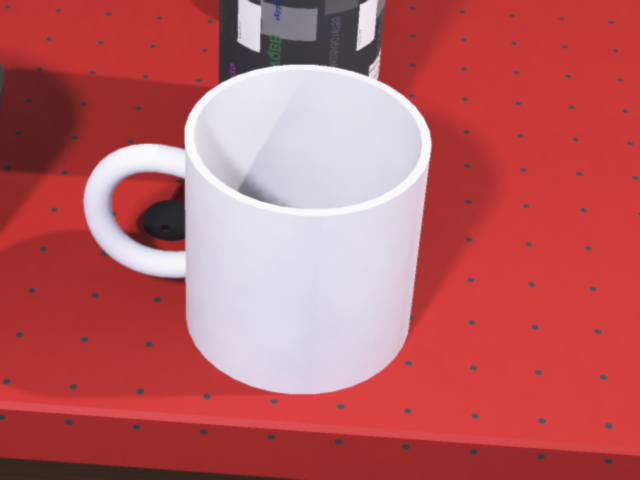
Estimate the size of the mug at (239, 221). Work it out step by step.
Actual size ≈ 12.0 cm
Endpoints: (84, 202), (418, 243)
Apparent size = √((418 - 84)² + (243 - 202)²) = 337 px
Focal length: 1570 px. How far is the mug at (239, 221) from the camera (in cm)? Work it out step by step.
Distance = focal length · actual size / apparent size = 1570 · 12.0 / 337 = 55.9 cm
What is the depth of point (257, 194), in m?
0.603
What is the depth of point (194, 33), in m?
0.732
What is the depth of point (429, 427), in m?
0.555
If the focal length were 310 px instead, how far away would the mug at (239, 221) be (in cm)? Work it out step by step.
Distance = focal length · actual size / apparent size = 310 · 12.0 / 337 = 11.0 cm
